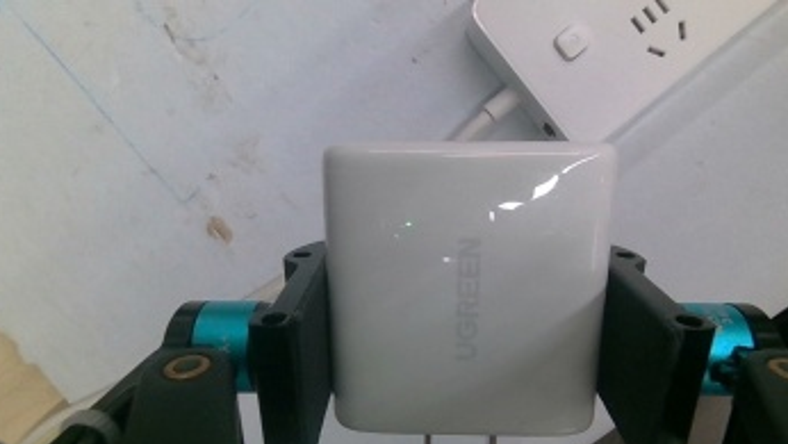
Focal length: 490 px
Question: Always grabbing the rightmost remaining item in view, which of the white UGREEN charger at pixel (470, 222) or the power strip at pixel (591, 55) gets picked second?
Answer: The white UGREEN charger.

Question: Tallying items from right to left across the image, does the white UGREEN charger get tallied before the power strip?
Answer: No.

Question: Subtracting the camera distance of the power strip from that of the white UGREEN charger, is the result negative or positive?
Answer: Negative.

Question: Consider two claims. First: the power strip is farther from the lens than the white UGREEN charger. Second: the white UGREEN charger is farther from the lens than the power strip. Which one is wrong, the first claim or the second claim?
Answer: The second claim.

